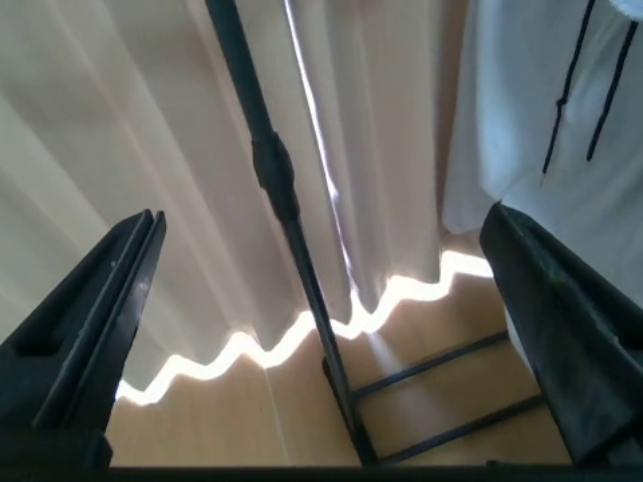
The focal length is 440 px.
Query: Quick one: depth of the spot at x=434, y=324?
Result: 107.0 centimetres
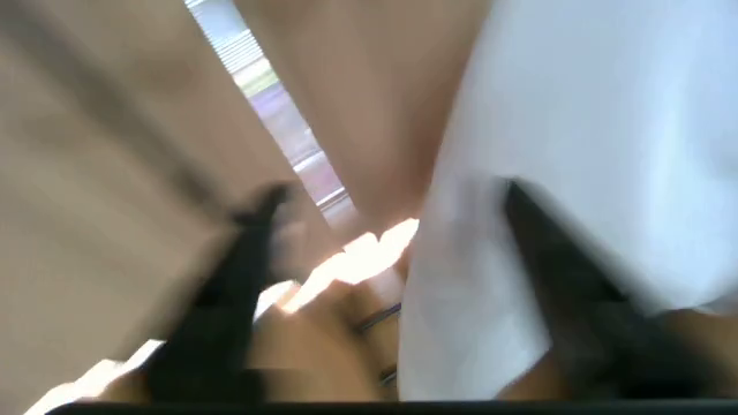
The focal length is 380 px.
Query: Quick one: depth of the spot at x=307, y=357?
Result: 102.6 centimetres
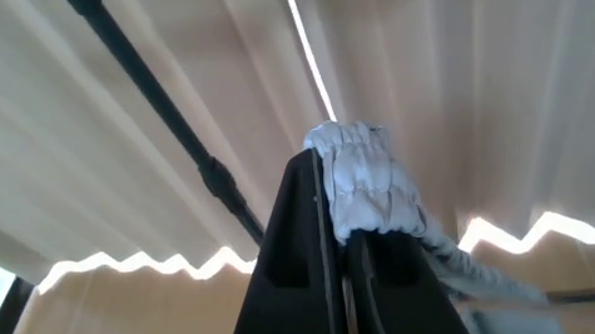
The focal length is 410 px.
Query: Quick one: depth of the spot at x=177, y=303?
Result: 127.8 centimetres
